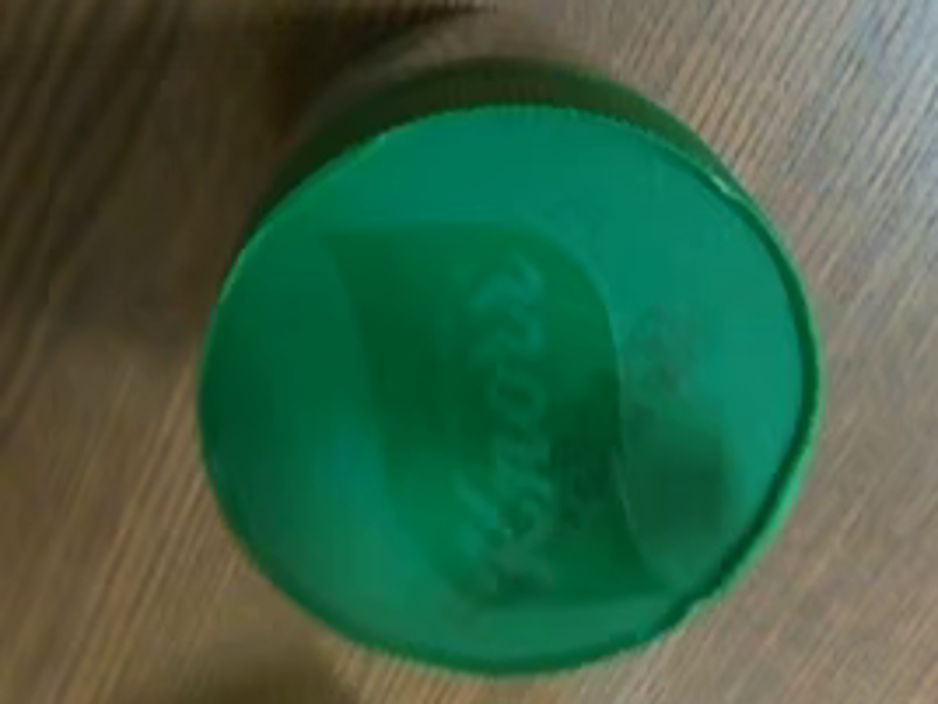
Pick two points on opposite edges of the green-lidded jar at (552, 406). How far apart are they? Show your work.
Physical span ≈ 6.3 cm
Endpoints: (261, 221), (760, 539)
Span in pixels = √((760 − 261)² + (539 − 221)²) = 592 px
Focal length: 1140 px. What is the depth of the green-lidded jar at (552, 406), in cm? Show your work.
Distance from the camera = focal length × physical span ÷ span in pixels = 1140 × 6.3 ÷ 592 = 12.1 cm
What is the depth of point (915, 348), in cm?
21.0
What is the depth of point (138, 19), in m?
0.18
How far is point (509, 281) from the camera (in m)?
0.12
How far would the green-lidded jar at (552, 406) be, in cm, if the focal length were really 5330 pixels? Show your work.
Distance from the camera = focal length × physical span ÷ span in pixels = 5330 × 6.3 ÷ 592 = 56.7 cm
